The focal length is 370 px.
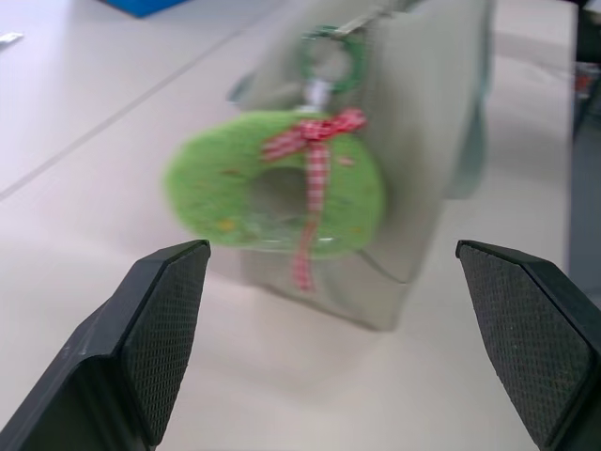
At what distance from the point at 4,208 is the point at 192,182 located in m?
0.21

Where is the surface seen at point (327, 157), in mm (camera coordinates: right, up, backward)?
(9, 23, -123)

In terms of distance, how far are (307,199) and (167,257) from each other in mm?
65

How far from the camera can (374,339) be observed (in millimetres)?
214

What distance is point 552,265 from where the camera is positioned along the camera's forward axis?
0.07 meters

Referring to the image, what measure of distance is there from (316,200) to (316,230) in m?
0.01

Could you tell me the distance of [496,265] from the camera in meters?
0.08

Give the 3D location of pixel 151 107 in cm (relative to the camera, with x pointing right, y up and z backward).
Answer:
(-13.8, 11.2, -34.0)

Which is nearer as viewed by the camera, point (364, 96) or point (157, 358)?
point (157, 358)

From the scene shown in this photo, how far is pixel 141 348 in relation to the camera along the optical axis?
63mm

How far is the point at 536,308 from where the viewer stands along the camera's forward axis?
0.228 feet

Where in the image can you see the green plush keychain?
(272, 197)

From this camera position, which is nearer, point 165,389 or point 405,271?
point 165,389

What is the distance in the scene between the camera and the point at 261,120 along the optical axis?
123mm

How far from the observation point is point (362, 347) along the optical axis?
8.30 inches

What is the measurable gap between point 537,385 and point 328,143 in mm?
86

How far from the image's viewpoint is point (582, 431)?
0.06m

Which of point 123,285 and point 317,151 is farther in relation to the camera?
point 317,151
